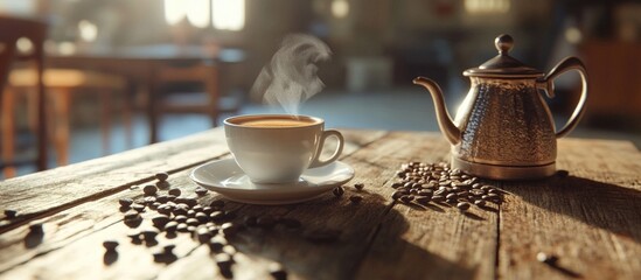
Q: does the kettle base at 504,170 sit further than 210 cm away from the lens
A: no
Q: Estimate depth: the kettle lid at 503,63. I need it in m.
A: approximately 0.92 m
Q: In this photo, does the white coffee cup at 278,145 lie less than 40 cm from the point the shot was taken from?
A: no
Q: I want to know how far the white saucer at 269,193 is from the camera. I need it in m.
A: approximately 0.79 m
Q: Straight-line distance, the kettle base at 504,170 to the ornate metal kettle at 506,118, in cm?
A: approximately 6 cm
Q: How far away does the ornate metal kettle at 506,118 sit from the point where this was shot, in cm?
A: approximately 91 cm
